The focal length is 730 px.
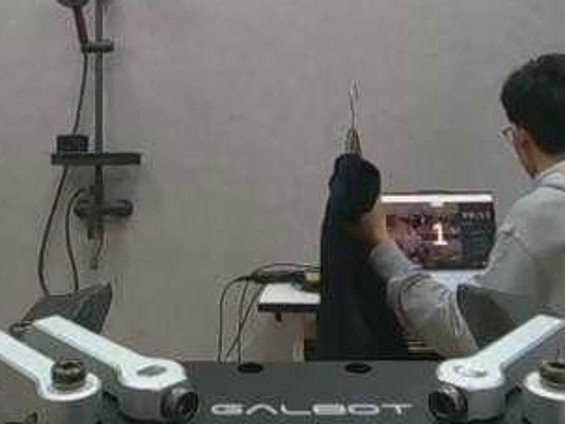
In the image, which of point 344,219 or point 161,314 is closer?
point 344,219

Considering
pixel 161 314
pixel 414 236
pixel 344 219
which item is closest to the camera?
pixel 344 219

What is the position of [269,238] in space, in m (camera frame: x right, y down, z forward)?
(-0.043, 0.079, 2.372)

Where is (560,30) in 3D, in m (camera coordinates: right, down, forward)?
(0.866, -0.566, 2.269)

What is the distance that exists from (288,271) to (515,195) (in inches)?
29.82

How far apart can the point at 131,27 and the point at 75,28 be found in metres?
0.19

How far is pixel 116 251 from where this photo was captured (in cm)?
240.9

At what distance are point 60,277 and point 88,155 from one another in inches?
17.15

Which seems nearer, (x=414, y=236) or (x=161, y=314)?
(x=414, y=236)

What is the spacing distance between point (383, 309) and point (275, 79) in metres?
1.11

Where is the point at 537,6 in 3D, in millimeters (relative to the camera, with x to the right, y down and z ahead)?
(800, -644, 2268)

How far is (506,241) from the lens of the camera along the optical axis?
131.0 cm

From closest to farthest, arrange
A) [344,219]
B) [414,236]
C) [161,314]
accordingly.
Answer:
[344,219] < [414,236] < [161,314]

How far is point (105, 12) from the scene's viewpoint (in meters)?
2.36

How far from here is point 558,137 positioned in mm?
1403

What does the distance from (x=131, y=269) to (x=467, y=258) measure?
3.459 feet

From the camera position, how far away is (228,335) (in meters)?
2.40

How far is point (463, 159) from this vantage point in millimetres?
2317

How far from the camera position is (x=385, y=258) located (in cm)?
143.1

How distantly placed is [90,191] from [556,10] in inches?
62.31

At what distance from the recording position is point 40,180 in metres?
2.41

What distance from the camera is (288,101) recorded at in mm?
2338
